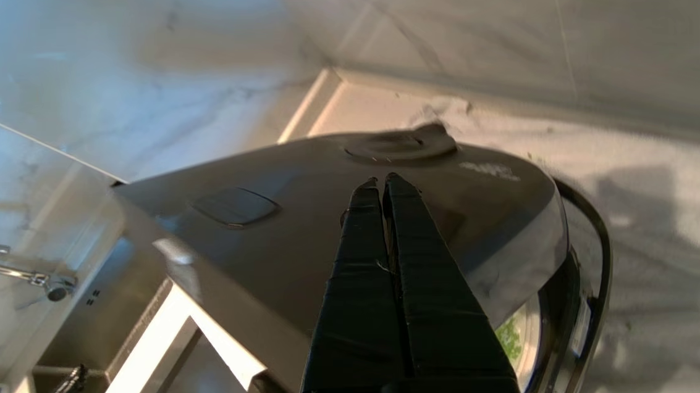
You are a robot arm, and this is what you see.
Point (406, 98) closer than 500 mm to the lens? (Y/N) N.
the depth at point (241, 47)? About 71.5 cm.
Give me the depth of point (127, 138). About 63.7 cm.
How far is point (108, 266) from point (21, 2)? About 81.5 cm.
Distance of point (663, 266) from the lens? About 39.1 cm.
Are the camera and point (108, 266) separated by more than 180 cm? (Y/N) N.
